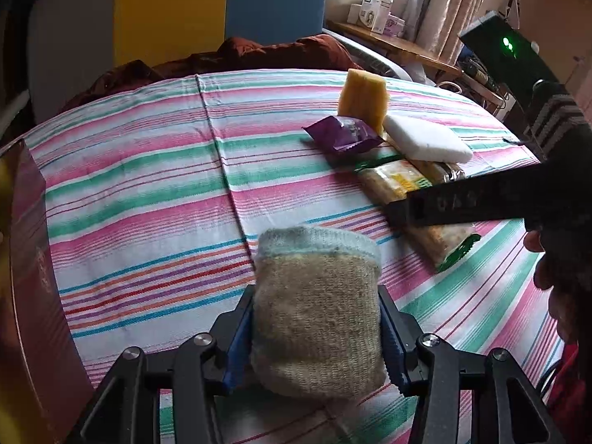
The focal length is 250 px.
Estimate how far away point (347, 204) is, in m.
0.19
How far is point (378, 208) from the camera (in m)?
0.19
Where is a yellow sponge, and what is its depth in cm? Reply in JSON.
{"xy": [364, 96], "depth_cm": 22.4}
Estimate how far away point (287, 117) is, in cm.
25.0
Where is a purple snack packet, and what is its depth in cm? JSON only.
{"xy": [341, 135], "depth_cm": 20.3}
